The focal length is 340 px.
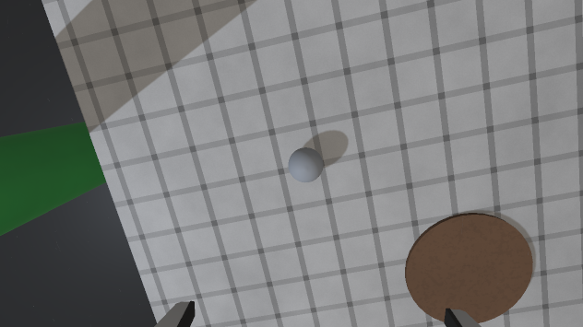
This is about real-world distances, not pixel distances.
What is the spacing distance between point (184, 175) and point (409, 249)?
0.195 metres

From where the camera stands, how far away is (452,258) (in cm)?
27.9

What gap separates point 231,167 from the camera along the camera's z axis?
10.73 inches

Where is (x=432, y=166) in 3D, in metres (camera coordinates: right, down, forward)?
(0.110, 0.002, 0.265)

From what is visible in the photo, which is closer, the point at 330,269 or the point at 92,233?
the point at 330,269

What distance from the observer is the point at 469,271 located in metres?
0.281

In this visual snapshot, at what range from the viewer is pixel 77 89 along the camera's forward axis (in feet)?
0.863

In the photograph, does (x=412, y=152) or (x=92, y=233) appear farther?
(x=92, y=233)

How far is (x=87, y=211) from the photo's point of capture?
108.9 centimetres

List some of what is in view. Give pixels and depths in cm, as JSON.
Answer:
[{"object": "ball", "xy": [305, 165], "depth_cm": 24.3}, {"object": "coaster", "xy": [469, 266], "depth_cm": 28.0}]

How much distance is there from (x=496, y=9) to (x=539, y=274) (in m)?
0.215

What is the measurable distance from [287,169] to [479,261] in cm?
17.4

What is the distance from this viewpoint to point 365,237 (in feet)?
0.925

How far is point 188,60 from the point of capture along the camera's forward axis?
0.254m

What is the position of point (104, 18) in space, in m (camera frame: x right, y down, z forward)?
(-0.137, -0.106, 0.250)

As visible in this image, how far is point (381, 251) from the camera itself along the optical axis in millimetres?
284

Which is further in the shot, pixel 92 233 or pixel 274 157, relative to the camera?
pixel 92 233

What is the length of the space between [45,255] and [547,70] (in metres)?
1.393
